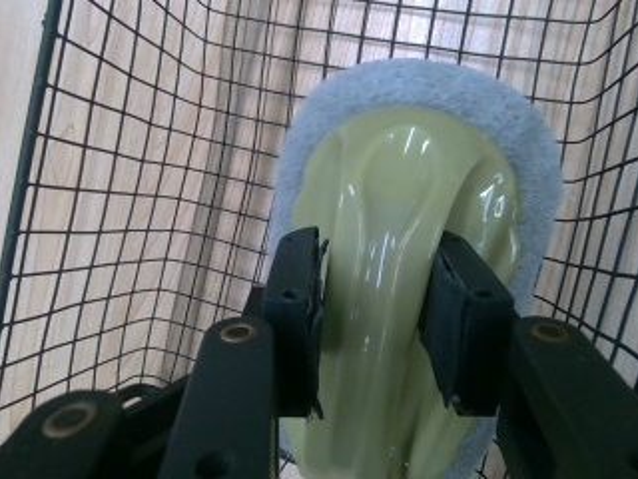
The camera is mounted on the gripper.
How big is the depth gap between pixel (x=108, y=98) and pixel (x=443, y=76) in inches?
3 inches.
